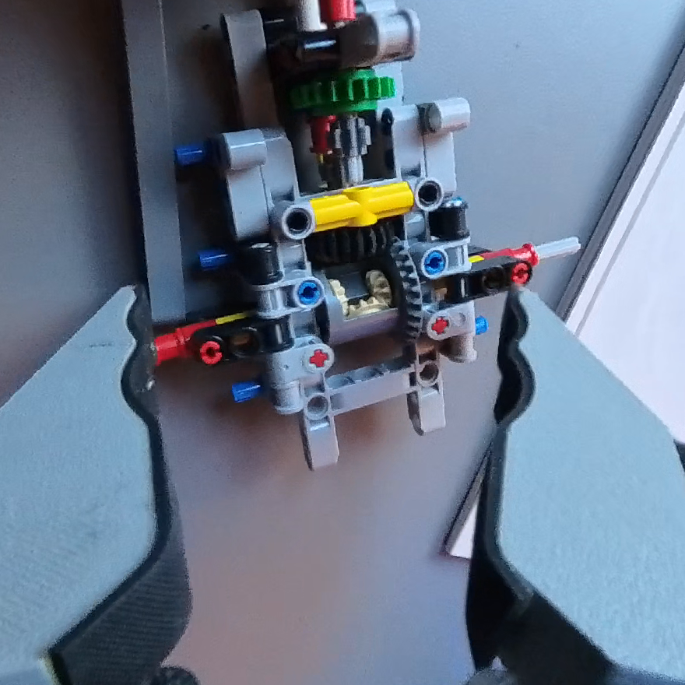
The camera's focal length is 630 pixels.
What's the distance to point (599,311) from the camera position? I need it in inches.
roughly 8.0 inches
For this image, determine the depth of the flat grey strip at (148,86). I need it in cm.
roughly 13.5 centimetres
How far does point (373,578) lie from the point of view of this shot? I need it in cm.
roughly 20.6 centimetres
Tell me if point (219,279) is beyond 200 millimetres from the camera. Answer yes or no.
no
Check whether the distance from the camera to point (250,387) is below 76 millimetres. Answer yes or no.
no
